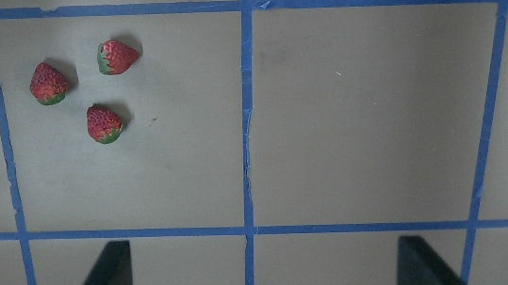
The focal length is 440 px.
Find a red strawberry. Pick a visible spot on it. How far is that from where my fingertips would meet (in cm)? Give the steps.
Where the fingertips would meet: at (261, 248), depth ≈ 16.0 cm
Red strawberry: at (48, 84), depth ≈ 39.4 cm
Ahead = object depth − fingertip depth = 39.4 − 16.0 = 23.4 cm
Right of the fingertips ≈ -17.4 cm
Down from the fingertips ≈ -6.4 cm
Distance = √(ahead² + right² + down²) = √(23.4² + (-17.4)² + (-6.4)²) = 29.9 cm
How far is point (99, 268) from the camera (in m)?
0.125
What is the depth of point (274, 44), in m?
0.410
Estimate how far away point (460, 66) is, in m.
0.415
